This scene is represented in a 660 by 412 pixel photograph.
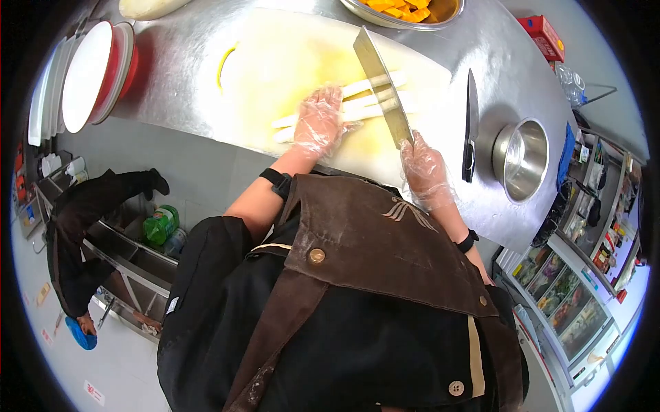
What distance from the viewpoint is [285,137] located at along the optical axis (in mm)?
386

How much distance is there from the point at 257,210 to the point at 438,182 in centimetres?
27.0

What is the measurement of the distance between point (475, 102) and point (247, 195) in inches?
22.55

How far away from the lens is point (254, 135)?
0.41 m

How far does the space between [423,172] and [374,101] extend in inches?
7.67

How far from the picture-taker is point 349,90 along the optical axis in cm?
36.3

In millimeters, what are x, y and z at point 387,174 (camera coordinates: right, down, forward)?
(122, -87, 457)

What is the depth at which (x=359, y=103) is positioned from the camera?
0.38 m

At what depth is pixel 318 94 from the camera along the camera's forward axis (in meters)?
0.34

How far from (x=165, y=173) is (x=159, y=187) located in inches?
5.55

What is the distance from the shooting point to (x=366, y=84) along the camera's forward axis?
356 millimetres

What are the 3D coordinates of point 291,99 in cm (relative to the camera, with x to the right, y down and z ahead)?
(-8.6, -23.1, 37.7)

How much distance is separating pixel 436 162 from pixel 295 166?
0.23m

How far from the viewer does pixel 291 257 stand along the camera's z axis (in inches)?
6.41

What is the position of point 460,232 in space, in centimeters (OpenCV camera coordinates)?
(19.9, 3.0, 28.8)

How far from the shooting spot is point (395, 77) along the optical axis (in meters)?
0.36

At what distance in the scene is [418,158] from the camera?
291 mm

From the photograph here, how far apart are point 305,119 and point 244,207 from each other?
187mm
